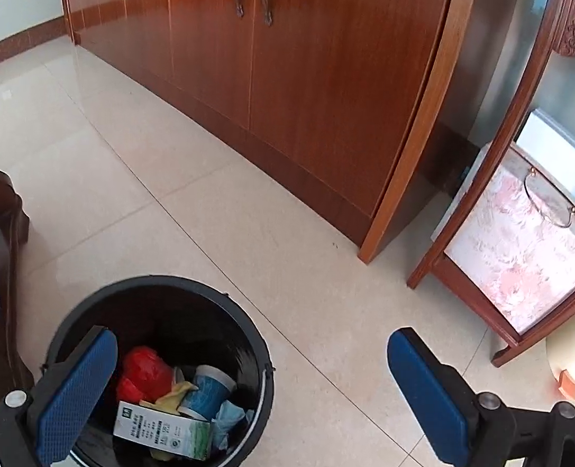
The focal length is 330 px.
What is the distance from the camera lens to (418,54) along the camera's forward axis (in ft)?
1.310

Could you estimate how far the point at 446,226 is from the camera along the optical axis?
0.545 metres

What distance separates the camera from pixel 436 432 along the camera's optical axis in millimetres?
71

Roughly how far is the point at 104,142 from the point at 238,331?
0.856m

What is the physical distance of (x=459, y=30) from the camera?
12.90 inches

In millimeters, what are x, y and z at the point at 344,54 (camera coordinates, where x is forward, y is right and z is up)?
(488, 104, 303)

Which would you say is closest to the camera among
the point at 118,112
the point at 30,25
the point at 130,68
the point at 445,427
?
the point at 445,427

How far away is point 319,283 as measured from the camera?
66.2 cm

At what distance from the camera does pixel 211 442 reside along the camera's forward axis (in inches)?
14.64

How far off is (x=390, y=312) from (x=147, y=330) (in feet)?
1.540

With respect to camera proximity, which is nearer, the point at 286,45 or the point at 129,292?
the point at 129,292

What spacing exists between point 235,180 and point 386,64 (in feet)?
1.647

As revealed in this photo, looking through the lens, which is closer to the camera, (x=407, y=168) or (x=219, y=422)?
(x=219, y=422)

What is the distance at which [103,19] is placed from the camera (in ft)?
3.623

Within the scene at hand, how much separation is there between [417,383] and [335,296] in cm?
57.0

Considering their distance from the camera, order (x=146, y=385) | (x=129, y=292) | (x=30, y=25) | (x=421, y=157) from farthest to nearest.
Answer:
1. (x=30, y=25)
2. (x=421, y=157)
3. (x=146, y=385)
4. (x=129, y=292)

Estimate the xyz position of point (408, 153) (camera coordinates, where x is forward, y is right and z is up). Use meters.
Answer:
(0.503, 0.202, 0.132)

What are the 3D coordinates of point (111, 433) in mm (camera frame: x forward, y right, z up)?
(327, -227, -271)

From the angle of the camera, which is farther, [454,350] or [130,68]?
[130,68]

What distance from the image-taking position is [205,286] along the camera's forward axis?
1.144 ft

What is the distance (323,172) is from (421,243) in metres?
0.317

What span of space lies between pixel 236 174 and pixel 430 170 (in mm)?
489

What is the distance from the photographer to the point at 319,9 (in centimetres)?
46.3
